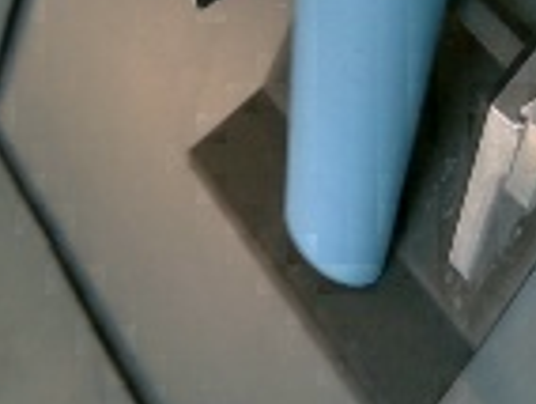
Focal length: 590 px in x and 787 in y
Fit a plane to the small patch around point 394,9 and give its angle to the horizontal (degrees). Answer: 48
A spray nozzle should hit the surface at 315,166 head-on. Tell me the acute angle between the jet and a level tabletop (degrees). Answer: 54
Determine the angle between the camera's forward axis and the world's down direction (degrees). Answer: 37
